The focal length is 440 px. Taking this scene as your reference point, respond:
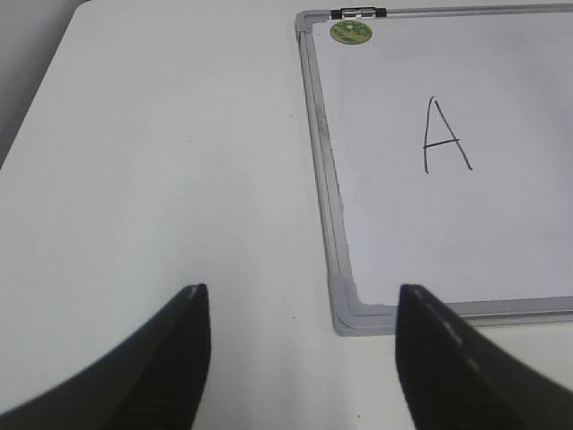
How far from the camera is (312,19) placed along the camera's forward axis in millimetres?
527

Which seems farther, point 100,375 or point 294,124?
point 294,124

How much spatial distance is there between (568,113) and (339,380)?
1.145ft

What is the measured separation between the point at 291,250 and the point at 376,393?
0.386 feet

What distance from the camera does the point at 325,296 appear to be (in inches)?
12.79

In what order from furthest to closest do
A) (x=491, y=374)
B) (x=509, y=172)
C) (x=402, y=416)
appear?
(x=509, y=172), (x=402, y=416), (x=491, y=374)

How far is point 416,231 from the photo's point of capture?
14.00 inches

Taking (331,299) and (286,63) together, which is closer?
(331,299)

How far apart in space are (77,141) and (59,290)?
153 mm

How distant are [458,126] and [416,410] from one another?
1.214ft

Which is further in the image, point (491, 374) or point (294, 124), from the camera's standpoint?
point (294, 124)

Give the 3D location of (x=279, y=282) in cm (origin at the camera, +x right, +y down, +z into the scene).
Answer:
(-0.5, 6.2, 33.0)

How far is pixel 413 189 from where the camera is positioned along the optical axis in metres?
0.381

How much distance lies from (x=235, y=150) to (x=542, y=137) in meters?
0.287

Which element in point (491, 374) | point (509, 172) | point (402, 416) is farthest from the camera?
point (509, 172)

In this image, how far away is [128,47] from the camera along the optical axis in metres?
0.497

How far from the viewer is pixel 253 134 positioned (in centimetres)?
42.0

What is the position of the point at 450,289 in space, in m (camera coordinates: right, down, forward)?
(0.121, 0.066, 0.326)

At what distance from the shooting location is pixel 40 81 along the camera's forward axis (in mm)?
500

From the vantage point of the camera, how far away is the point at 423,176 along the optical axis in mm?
389

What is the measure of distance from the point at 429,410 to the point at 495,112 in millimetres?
407

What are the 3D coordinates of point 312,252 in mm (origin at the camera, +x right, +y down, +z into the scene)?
(20, 41, 346)

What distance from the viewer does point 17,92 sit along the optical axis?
46.0 centimetres
